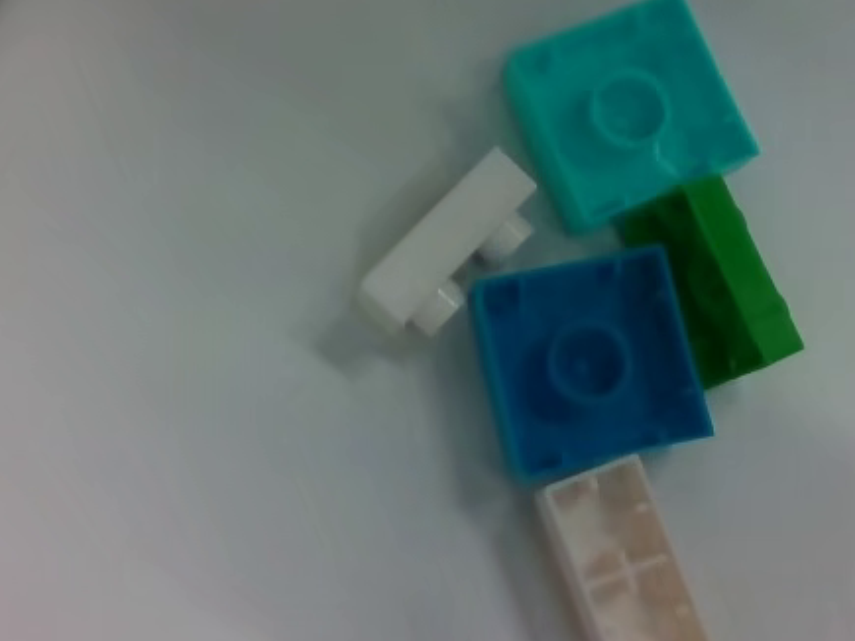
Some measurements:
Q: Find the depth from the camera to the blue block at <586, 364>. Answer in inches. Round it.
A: 7 in.
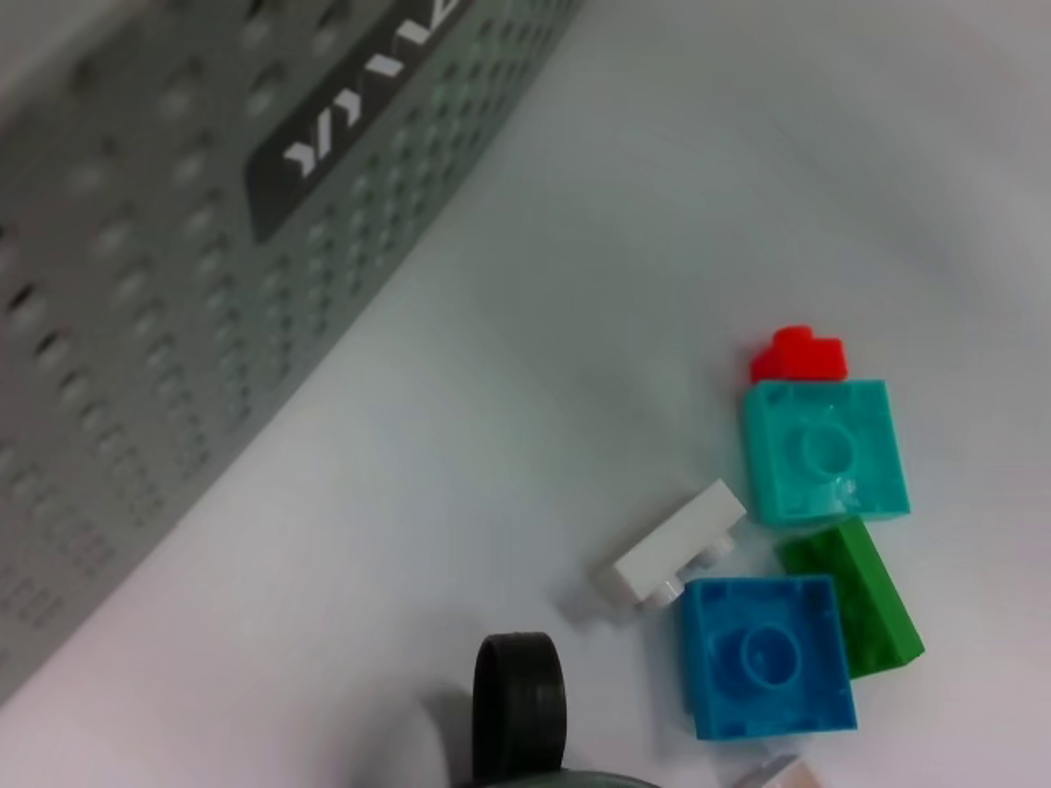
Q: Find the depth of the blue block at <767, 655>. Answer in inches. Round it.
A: 8 in.
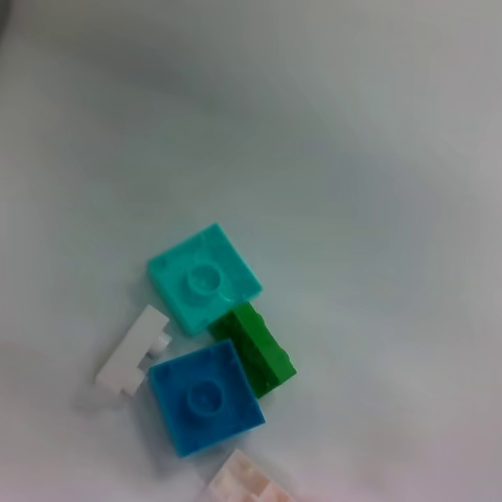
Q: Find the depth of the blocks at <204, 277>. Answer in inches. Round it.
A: 9 in.
